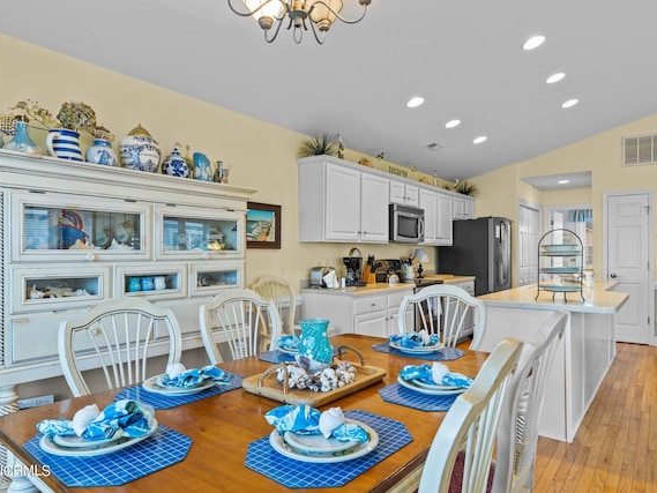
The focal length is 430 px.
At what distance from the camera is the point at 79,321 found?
1.57m

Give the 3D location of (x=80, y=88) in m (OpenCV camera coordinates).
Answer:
(-1.46, -0.93, 2.47)

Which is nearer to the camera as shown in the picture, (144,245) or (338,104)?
(144,245)

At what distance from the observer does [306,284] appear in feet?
13.7

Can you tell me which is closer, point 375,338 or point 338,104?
point 375,338

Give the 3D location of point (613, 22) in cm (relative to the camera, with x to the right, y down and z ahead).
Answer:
(228, -179, 349)

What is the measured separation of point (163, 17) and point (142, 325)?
170 cm

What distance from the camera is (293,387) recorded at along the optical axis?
1.40m

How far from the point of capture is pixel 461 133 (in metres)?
5.13

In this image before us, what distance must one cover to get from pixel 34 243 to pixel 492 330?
116 inches

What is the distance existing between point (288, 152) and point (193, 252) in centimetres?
165

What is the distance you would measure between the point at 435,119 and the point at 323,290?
7.18 feet

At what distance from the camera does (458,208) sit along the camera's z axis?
6.67 meters

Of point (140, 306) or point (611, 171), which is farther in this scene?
point (611, 171)

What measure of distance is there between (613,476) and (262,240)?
2843 millimetres

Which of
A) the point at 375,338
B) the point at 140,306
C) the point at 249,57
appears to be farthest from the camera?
the point at 249,57

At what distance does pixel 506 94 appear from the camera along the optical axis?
4343mm

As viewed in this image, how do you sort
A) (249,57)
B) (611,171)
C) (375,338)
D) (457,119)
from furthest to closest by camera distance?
(611,171)
(457,119)
(249,57)
(375,338)

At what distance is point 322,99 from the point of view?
3582 millimetres

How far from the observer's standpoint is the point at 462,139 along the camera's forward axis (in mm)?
5312

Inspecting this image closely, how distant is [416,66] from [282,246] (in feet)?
6.19

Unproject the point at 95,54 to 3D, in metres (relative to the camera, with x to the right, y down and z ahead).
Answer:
(-1.37, -1.12, 2.46)

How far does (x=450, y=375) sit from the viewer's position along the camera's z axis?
58.4 inches
